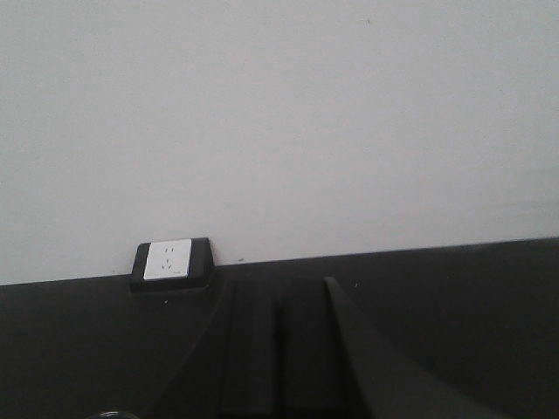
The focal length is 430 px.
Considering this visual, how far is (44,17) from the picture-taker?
77.4 cm

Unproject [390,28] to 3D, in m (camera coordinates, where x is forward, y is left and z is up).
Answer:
(0.748, -0.193, 0.290)

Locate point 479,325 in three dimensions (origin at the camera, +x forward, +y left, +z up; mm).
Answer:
(615, -284, -184)

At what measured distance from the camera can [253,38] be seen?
764 mm

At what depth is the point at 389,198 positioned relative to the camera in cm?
83.5

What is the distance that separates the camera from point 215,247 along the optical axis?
2.908ft

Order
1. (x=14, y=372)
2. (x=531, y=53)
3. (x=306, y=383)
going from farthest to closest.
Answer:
(x=531, y=53) > (x=14, y=372) > (x=306, y=383)

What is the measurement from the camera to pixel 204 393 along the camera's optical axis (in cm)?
7.6

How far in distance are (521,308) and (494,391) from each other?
19.1cm

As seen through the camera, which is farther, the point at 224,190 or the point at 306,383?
the point at 224,190

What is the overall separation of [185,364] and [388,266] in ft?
2.497

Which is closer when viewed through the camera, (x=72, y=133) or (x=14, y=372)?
(x=14, y=372)

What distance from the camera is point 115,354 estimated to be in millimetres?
649

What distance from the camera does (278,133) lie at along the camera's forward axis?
808 millimetres

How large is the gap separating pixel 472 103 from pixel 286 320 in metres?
0.781

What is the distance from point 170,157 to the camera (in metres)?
0.833

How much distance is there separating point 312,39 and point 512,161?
0.430 metres

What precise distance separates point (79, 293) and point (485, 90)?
33.61 inches

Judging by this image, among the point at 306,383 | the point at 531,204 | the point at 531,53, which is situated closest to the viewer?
the point at 306,383

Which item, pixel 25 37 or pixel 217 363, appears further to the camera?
pixel 25 37

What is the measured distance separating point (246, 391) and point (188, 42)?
0.776m

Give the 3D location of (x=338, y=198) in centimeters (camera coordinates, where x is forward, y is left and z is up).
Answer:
(84.0, -11.6, -0.6)

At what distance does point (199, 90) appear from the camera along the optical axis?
79.4 centimetres
